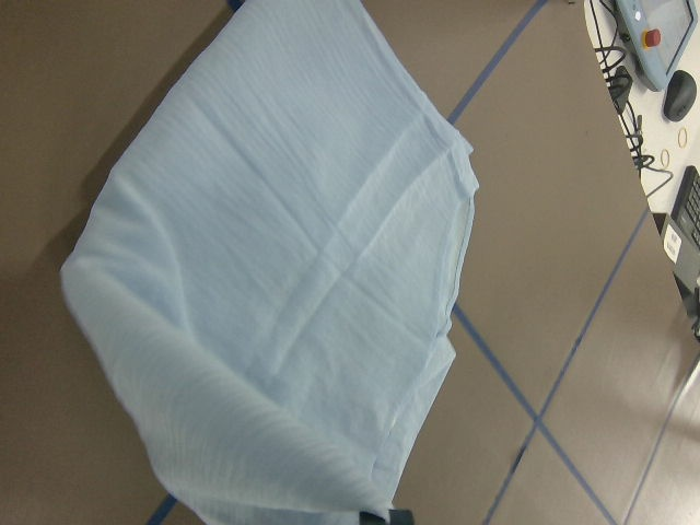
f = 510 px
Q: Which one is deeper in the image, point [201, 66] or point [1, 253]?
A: point [201, 66]
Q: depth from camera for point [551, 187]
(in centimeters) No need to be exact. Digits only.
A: 63
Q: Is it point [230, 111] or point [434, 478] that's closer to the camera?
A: point [230, 111]
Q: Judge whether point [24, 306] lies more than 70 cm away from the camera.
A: No
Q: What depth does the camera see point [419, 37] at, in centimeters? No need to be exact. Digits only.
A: 48
